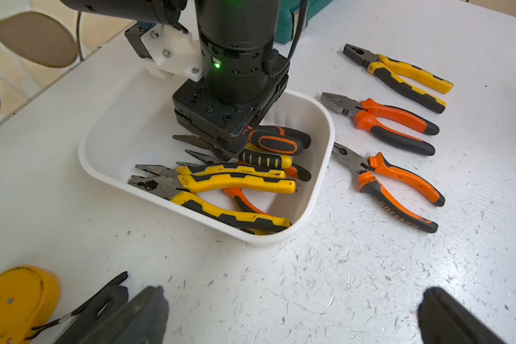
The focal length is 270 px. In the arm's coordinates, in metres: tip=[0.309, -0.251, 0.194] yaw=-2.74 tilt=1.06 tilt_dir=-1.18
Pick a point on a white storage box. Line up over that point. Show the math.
White storage box: at (127, 138)
Going straight down, the gripper lands at: (292, 324)
Error right in the image ≈ -0.203 m
Error up in the image ≈ 0.183 m
Image right, in the arm's axes = (cos(yaw), sin(yaw)) = (cos(-2.74), sin(-2.74)) = (-0.920, -0.391)
Image up, in the arm's axes = (-sin(yaw), cos(yaw)) = (0.391, -0.920)
Move = error right × image right + error up × image up = -0.203 × (-0.920, -0.391) + 0.183 × (0.391, -0.920) = (0.258, -0.089) m
New position = tip + move = (0.309, -0.251) + (0.258, -0.089) = (0.567, -0.340) m
Length of the move = √(0.258² + (-0.089)²) = 0.273 m
Lined up already (within 0.02 m)? 0.273 ≥ 0.02, so no
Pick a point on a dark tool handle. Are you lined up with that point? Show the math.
Dark tool handle: at (370, 186)
Going straight down, the gripper lands at: (292, 324)
Error right in the image ≈ 0.088 m
Error up in the image ≈ 0.123 m
Image right, in the arm's axes = (cos(yaw), sin(yaw)) = (cos(-2.74), sin(-2.74)) = (-0.920, -0.391)
Image up, in the arm's axes = (-sin(yaw), cos(yaw)) = (0.391, -0.920)
Move = error right × image right + error up × image up = 0.088 × (-0.920, -0.391) + 0.123 × (0.391, -0.920) = (-0.033, -0.148) m
New position = tip + move = (0.309, -0.251) + (-0.033, -0.148) = (0.276, -0.399) m
Length of the move = √((-0.033)² + (-0.148)²) = 0.152 m
Lined up (within 0.02 m)? 0.152 ≥ 0.02, so no
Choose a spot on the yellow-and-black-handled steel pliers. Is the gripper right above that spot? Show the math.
Yellow-and-black-handled steel pliers: at (383, 67)
Going straight down, the gripper lands at: (292, 324)
Error right in the image ≈ 0.138 m
Error up in the image ≈ 0.307 m
Image right, in the arm's axes = (cos(yaw), sin(yaw)) = (cos(-2.74), sin(-2.74)) = (-0.920, -0.391)
Image up, in the arm's axes = (-sin(yaw), cos(yaw)) = (0.391, -0.920)
Move = error right × image right + error up × image up = 0.138 × (-0.920, -0.391) + 0.307 × (0.391, -0.920) = (-0.007, -0.336) m
New position = tip + move = (0.309, -0.251) + (-0.007, -0.336) = (0.302, -0.587) m
Length of the move = √((-0.007)² + (-0.336)²) = 0.336 m
Lined up (within 0.02 m)? 0.336 ≥ 0.02, so no
